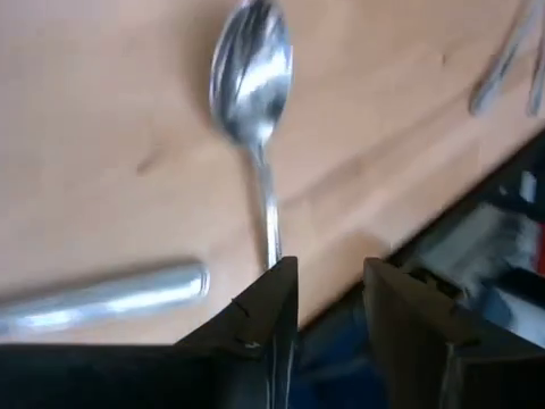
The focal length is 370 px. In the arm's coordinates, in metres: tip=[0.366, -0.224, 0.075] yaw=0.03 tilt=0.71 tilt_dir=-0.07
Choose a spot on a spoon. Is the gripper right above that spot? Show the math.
Spoon: pixel (252, 55)
Spot straight below the gripper: (197, 200)
Gap right in the picture ≈ 0.018 m
Gap up in the picture ≈ 0.059 m
Picture right, in the arm's axes = (cos(yaw), sin(yaw)) = (cos(0.03), sin(0.03)) = (1.000, 0.030)
Picture up, in the arm's axes = (-sin(yaw), cos(yaw)) = (-0.030, 1.000)
Move = gap right · picture right + gap up · picture up = 0.018 · (1.000, 0.030) + 0.059 · (-0.030, 1.000) = (0.016, 0.060) m
New position = tip + move = (0.366, -0.224) + (0.016, 0.060) = (0.382, -0.164) m
Length of the move = √(0.016² + 0.060²) = 0.062 m
Lined up (within 0.02 m)? 0.062 ≥ 0.02, so no
